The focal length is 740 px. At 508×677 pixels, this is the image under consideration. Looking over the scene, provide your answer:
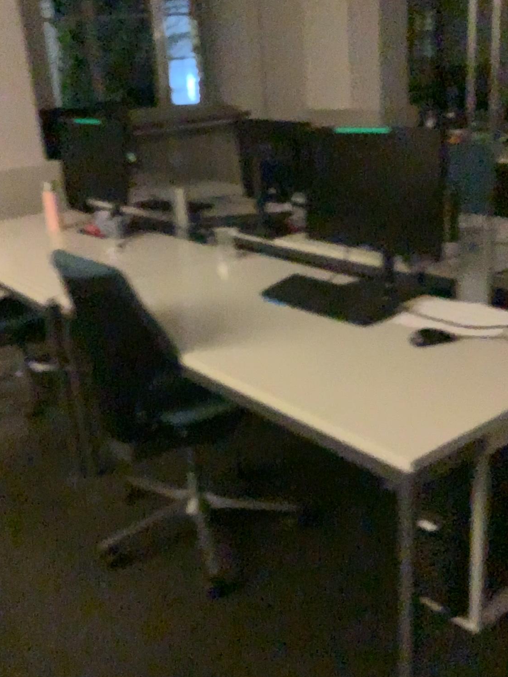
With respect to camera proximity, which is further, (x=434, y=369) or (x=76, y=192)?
(x=76, y=192)

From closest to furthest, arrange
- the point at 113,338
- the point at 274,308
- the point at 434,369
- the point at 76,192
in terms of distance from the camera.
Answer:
1. the point at 434,369
2. the point at 113,338
3. the point at 274,308
4. the point at 76,192

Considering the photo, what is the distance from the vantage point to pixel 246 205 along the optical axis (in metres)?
3.69

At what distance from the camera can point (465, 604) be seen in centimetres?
174

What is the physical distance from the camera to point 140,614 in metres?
2.08

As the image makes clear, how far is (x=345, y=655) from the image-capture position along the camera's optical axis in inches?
74.1

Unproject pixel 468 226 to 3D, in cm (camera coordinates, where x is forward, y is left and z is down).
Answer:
(278, -81, -42)

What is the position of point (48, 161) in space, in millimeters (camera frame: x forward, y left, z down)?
(4328, 1204, -1041)

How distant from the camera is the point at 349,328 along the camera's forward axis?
2046mm

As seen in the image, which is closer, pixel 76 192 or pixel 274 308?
pixel 274 308

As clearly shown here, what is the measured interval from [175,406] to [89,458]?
750 mm

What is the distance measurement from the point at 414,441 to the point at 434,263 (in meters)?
0.79

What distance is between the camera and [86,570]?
228cm

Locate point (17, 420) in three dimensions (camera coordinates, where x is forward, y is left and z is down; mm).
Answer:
(3277, 1052, 367)

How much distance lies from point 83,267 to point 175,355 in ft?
1.10

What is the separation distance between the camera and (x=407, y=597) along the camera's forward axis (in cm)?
173

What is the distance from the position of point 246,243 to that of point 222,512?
1139 millimetres

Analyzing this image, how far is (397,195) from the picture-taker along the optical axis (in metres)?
2.11

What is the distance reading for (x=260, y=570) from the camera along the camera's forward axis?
222 centimetres

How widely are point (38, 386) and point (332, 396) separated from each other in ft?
7.35

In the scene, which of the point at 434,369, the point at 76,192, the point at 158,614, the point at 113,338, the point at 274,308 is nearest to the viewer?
the point at 434,369

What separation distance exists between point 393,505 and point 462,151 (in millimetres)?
1852
